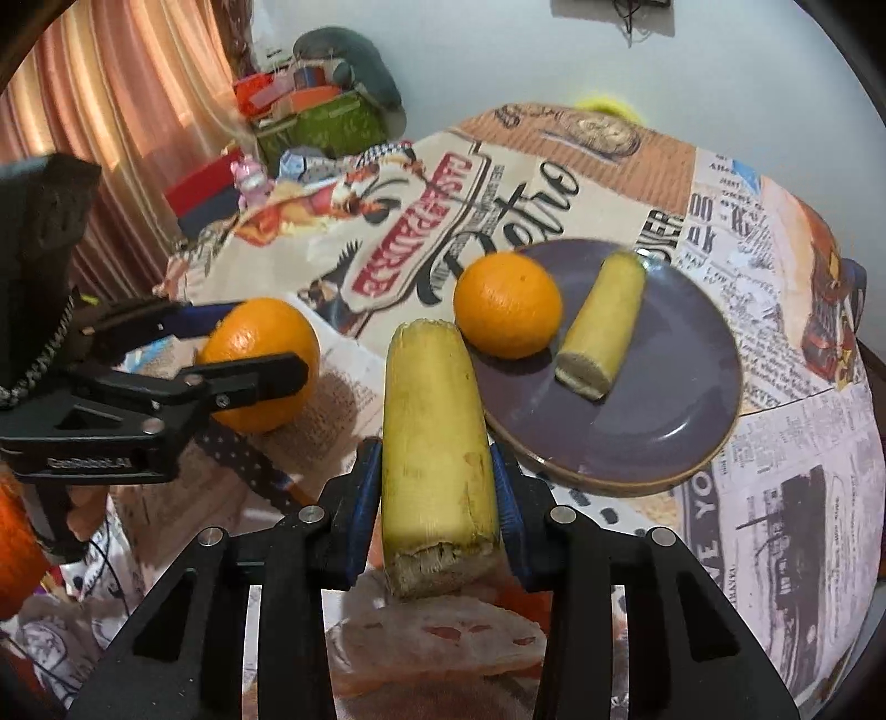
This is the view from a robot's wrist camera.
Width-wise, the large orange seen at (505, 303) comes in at 6.0 centimetres.
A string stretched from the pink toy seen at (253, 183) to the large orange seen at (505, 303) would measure 87.8 centimetres.
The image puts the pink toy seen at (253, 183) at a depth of 72.4 centimetres.
